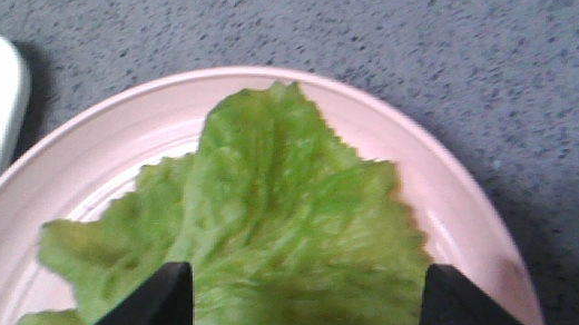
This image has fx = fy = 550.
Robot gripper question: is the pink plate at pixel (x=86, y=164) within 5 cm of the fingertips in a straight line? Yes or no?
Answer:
no
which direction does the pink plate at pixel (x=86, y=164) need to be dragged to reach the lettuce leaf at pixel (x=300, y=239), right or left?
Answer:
right
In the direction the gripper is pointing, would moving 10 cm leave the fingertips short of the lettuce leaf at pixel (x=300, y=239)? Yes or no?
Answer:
no
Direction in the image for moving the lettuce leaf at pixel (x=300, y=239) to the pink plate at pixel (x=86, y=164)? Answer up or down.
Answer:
up
